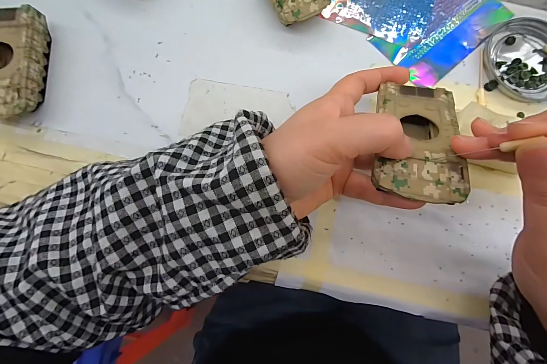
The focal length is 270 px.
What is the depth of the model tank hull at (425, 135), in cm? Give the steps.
Edges: (420, 86), (420, 201)
Real size ≈ 7.3 cm
Size in pixels = 201 − 86 = 115 px
Distance = focal length × real size / size in pixels = 270 × 7.3 / 115 = 17.1 cm
